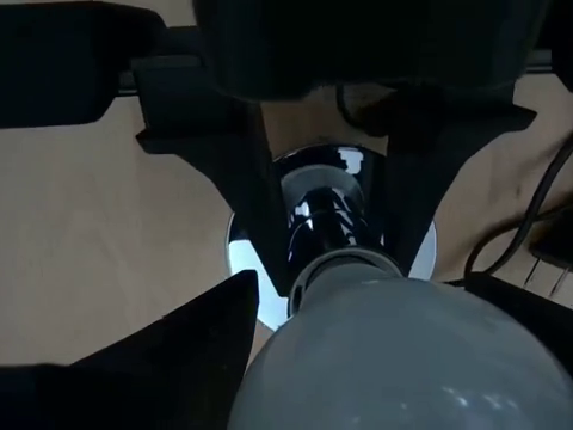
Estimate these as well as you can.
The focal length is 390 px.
Q1. How far off is the point at (248, 286) from whoever took this picture?
A: 2.6 in B: 5.5 in C: 3.8 in D: 8.0 in
A1. C

Q2. Is distance camera to the point at (67, 36) smaller than 7.8 in?
A: No B: Yes
A2. B

Q3. Would you say the point at (228, 298) sits under 6 in away from the camera?
A: Yes B: No
A3. A

Q4. The point at (36, 60) is how far from the camera?
A: 3.6 in B: 6.3 in C: 2.0 in
A4. A

